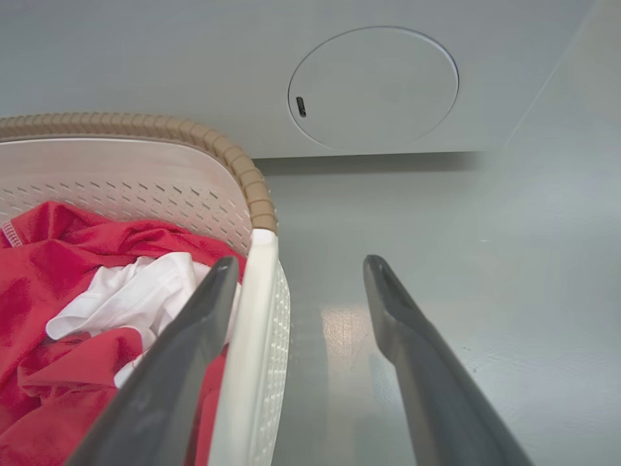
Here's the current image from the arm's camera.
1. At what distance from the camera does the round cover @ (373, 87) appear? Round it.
The round cover @ (373, 87) sits about 21 cm away.
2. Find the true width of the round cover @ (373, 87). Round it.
roughly 11 cm
